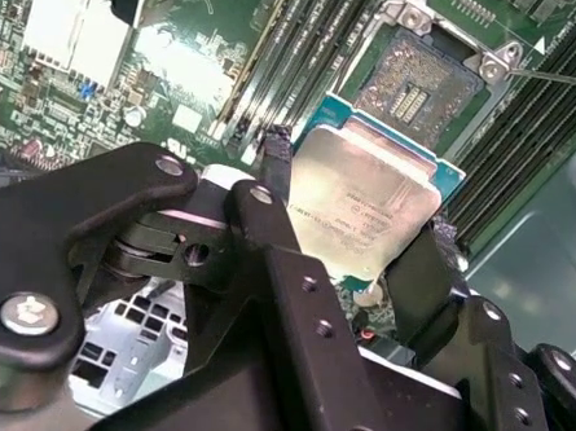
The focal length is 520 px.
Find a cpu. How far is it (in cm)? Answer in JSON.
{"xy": [372, 184], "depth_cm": 14.0}
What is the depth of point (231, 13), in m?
0.245
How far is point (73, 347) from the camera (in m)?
0.061
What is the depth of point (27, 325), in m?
0.059
